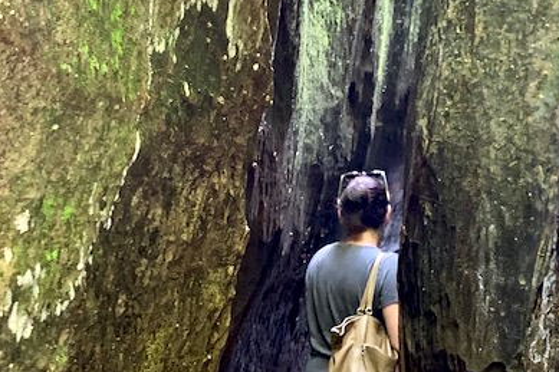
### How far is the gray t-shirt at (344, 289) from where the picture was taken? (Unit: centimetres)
458.8 cm

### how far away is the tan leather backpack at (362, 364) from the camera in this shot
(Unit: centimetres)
444.8 cm

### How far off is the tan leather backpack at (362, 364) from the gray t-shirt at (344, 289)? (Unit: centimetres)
28.7 cm

